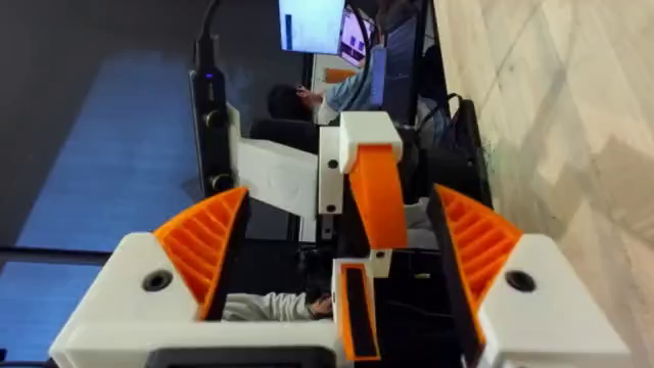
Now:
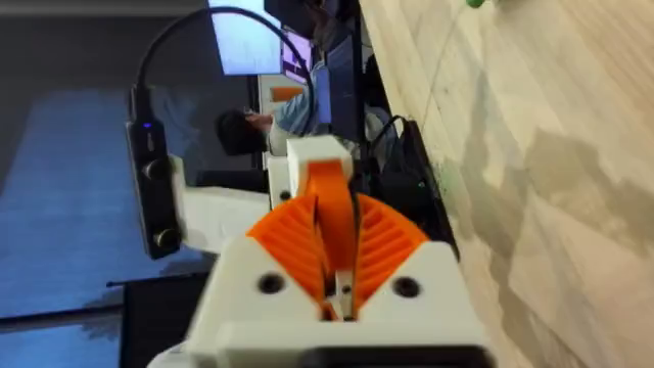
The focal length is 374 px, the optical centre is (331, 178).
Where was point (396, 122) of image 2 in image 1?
[452, 100]
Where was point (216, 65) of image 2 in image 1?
[274, 41]
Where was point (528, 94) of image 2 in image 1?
[603, 69]
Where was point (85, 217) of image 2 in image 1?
[137, 170]
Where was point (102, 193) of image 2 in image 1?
[155, 151]
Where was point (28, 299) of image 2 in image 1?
[79, 237]
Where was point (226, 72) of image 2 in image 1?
[284, 47]
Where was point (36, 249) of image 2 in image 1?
[91, 194]
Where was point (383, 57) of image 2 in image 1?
[447, 36]
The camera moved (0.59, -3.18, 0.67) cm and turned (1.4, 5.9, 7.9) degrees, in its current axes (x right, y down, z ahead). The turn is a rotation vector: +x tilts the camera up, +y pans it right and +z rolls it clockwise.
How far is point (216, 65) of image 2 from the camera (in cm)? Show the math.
Match in image 1: (274, 41)
Lens distortion: small
Corrected for the turn = (274, 41) rotated by (-1.4, -5.9, -7.9) degrees = (216, 60)
Shift in y = 60 - 65 = -5 px, too small to triangulate
Depth ≈ 242.0 cm
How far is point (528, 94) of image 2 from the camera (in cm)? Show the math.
Match in image 1: (603, 69)
Lens distortion: small
Corrected for the turn = (603, 69) rotated by (-1.4, -5.9, -7.9) degrees = (531, 54)
Shift in y = 54 - 94 = -40 px
Pixels from centre = 54 - 178 = -124 px
Depth = (focal length * move down - pixels from centre * move ahead) / shift = (374 * (-3.18) - (-124) * 0.67) / (-40) = (-1189.32 - (-83.08)) / (-40) = -1106.24 / (-40) = 27.7 cm
